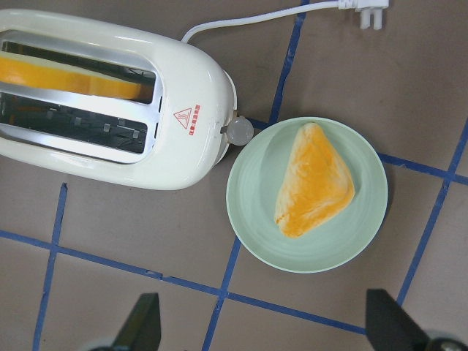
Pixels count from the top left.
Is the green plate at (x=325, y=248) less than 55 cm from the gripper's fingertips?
Yes.

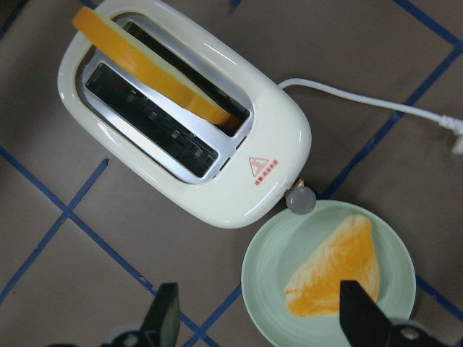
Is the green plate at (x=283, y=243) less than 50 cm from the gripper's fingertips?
Yes.

